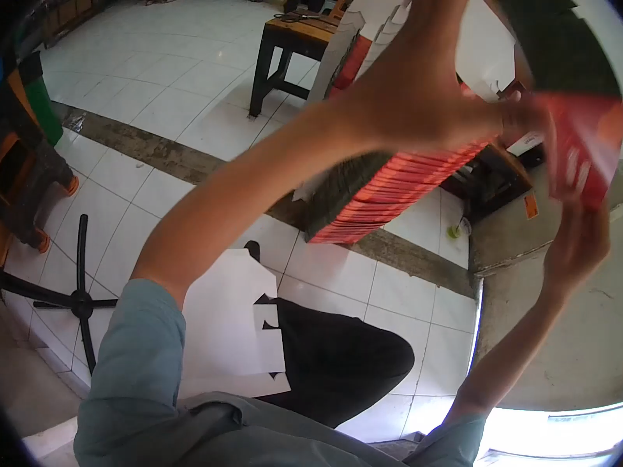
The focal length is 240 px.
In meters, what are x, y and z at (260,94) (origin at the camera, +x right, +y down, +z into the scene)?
(-0.210, -0.548, 0.818)

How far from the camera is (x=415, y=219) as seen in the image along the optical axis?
3.076 ft

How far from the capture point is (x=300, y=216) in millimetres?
775

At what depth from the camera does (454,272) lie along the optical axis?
0.924 m

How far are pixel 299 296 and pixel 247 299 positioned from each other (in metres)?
0.236

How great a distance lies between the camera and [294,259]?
74.1 cm

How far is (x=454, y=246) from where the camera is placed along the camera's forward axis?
0.971m

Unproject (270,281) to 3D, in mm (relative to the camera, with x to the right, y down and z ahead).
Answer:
(-89, 103, 505)

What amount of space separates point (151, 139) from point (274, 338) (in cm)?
85.7

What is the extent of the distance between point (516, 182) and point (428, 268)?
1.761ft

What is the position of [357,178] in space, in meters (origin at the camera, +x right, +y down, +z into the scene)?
(0.086, -0.102, 0.432)

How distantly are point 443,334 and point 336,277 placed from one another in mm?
522

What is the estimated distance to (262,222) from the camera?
2.410 feet

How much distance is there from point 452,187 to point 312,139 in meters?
1.199

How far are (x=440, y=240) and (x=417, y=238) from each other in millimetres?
144

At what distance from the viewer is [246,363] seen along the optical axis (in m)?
0.467

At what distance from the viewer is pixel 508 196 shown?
789mm

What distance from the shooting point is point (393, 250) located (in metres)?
0.862
